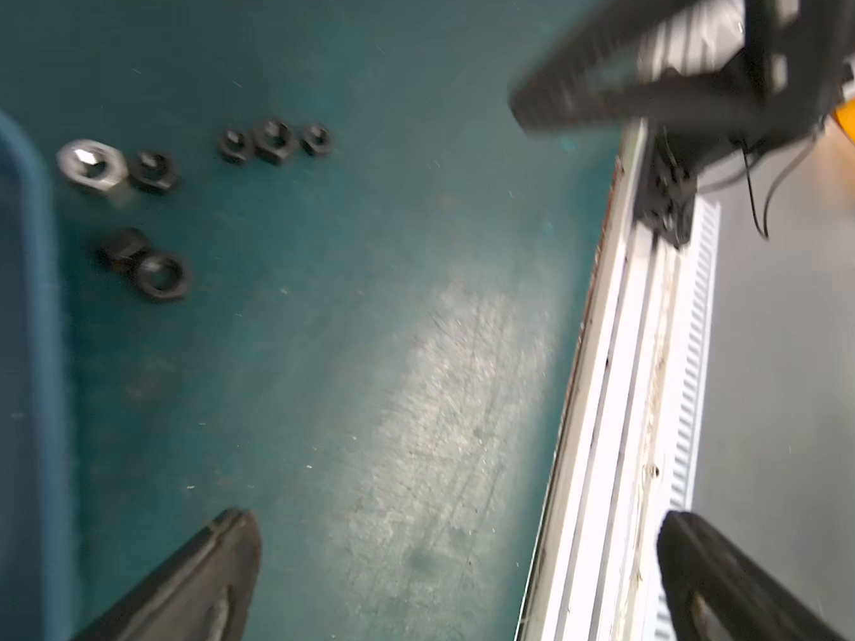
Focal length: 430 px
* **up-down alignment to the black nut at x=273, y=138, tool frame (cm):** 5.0 up
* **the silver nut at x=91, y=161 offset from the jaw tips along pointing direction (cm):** 16.3
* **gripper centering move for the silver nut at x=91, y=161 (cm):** 18.9 left; 4.6 up
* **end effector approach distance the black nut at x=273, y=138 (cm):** 21.4
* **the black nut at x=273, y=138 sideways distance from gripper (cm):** 11.5 left
